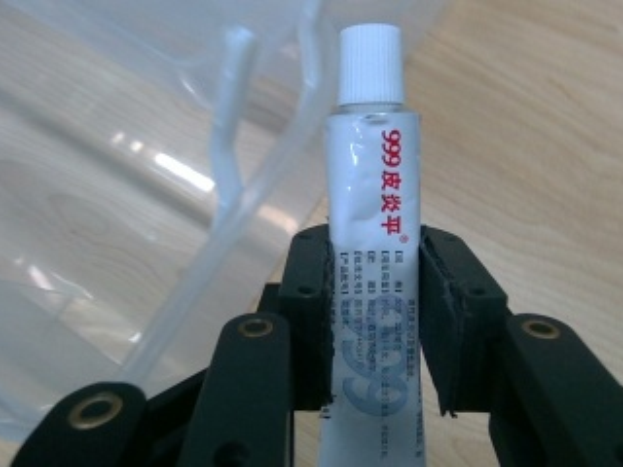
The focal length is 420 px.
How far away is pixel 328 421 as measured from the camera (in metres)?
0.094

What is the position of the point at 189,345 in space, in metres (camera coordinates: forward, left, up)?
(0.238, 0.067, -0.062)

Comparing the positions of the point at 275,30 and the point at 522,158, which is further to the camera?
the point at 275,30

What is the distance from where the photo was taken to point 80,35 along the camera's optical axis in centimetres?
30.7

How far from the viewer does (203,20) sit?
0.301m

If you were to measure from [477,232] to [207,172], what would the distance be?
0.550ft

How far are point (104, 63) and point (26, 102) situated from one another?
2.25 inches

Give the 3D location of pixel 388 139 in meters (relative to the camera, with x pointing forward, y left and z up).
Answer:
(0.091, -0.017, 0.021)

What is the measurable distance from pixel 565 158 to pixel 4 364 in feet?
1.137

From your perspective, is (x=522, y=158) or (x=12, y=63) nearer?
(x=522, y=158)

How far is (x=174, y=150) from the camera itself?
0.897 ft

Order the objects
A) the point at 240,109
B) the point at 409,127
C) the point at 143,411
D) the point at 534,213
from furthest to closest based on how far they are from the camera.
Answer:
the point at 240,109 > the point at 534,213 > the point at 409,127 > the point at 143,411

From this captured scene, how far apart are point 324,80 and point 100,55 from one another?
157 millimetres

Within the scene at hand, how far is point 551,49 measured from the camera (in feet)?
0.884

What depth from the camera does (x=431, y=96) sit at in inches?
10.56

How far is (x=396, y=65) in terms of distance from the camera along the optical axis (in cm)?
9.7

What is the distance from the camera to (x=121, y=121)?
0.283m

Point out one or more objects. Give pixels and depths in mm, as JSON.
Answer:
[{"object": "tube", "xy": [372, 224], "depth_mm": 93}]
